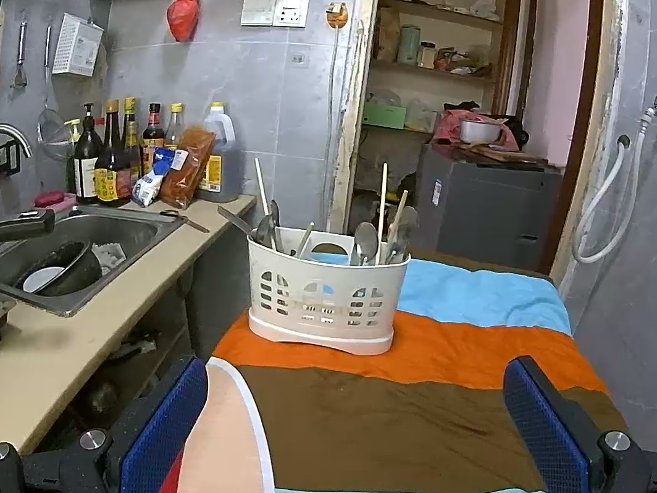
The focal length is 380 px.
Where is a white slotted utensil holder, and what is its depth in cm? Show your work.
Location: (327, 298)
Endpoints: (250, 291), (396, 308)
Size in pixels = √((396 − 250)² + (308 − 291)²) = 147 px
Actual size ≈ 17.6 cm
Distance from the camera = focal length × actual size ÷ size in pixels = 380 × 17.6 ÷ 147 = 45.5 cm
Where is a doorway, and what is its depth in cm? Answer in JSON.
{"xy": [480, 84], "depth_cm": 205.0}
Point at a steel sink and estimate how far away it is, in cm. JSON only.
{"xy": [118, 228], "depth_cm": 78.1}
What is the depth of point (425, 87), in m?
2.102
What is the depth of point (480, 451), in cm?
32.3
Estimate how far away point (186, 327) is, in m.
1.067
